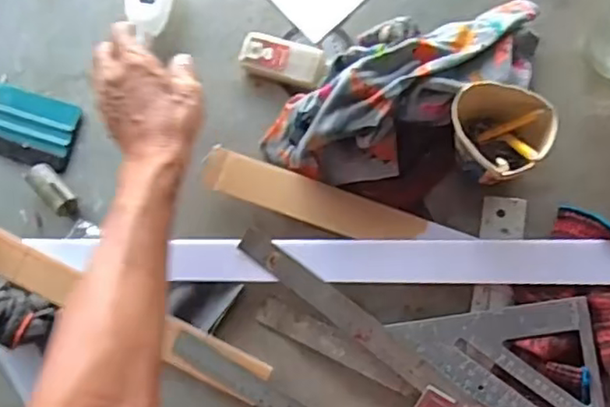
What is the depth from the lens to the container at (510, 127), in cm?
54.4
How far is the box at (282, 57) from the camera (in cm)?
61.0
